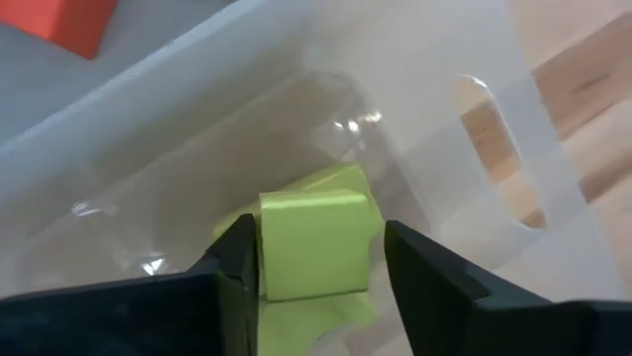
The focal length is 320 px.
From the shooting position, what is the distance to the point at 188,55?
0.13 metres

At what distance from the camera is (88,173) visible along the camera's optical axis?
0.420 feet

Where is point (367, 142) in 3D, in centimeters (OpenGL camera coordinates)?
(2.4, 1.9, -15.6)

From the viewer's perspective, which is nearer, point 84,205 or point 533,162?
point 84,205

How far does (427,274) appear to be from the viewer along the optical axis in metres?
0.07

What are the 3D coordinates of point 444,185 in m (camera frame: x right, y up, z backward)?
(0.067, -0.002, -0.168)

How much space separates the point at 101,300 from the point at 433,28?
17.0 centimetres

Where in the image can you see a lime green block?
(314,243)

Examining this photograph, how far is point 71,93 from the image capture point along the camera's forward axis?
130mm

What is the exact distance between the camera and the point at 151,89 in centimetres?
13.3

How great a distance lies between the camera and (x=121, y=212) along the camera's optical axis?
0.447 ft

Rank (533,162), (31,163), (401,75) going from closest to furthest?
(31,163) → (401,75) → (533,162)

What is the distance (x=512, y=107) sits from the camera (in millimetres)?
170

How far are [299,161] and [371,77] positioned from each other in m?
0.05

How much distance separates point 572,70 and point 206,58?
0.19 m

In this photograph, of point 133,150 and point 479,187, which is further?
point 479,187

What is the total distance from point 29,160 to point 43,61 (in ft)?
0.13

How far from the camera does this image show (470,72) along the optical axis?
0.16 m
